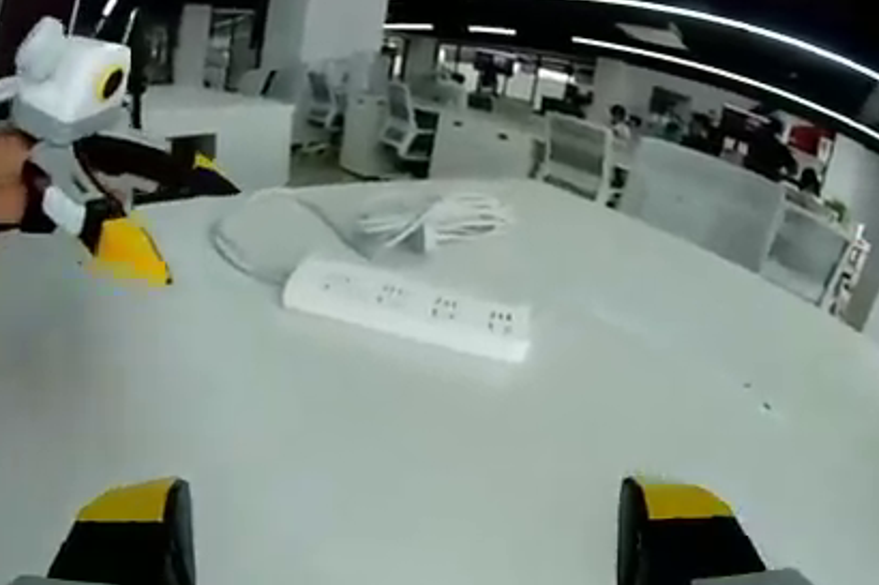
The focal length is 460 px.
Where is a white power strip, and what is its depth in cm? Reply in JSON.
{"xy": [354, 294], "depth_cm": 36.6}
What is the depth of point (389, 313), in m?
0.35
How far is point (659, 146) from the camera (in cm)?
107.4
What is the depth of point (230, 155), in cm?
197.6
